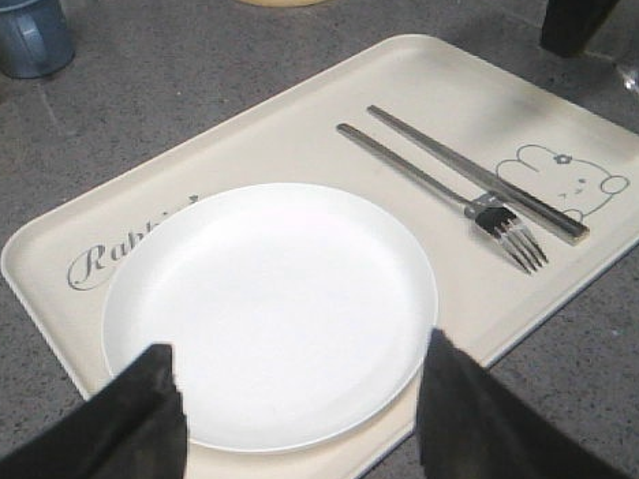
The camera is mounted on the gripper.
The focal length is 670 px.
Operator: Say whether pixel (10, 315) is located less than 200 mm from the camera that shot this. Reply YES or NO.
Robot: NO
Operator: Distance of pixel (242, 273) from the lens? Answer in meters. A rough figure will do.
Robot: Looks like 0.40 m.
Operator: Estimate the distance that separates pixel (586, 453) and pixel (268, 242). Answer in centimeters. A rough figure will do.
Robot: About 34 cm, straight-line.
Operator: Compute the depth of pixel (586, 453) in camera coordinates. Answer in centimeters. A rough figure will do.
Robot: It's about 8 cm away.
